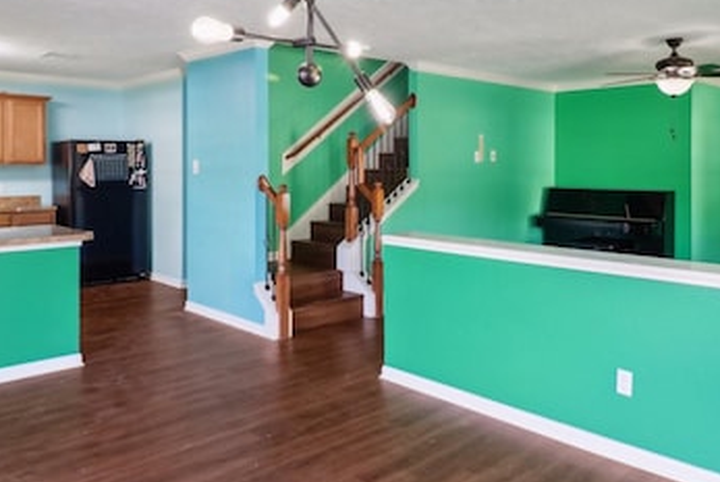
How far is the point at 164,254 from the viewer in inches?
296

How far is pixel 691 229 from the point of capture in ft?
22.4

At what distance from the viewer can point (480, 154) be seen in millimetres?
6887

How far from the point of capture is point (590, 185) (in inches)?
301

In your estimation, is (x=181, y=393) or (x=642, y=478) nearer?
(x=642, y=478)

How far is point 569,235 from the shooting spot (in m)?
7.35

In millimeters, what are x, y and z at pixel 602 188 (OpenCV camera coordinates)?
(2931, -646, 7491)

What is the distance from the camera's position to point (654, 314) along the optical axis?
9.51 ft

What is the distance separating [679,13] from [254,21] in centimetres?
285

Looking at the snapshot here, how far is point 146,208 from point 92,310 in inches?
63.9

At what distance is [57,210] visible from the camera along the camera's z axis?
7.26 meters

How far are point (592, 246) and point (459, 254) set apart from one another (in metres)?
3.94

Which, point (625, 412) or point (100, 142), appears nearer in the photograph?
point (625, 412)

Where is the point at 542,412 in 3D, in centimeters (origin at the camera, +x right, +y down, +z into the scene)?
(96, 89, 339)

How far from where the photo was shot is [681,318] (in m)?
2.82

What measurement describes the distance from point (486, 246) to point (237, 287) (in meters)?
2.66

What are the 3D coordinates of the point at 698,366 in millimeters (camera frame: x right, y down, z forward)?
(1491, 546, 2790)

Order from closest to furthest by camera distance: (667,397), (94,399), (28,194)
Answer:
(667,397), (94,399), (28,194)

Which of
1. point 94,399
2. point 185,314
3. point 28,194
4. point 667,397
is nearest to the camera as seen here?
point 667,397

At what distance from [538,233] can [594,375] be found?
480 centimetres

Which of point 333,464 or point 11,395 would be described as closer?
point 333,464

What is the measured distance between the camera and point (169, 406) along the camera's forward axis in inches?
153

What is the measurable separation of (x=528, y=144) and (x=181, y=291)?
170 inches
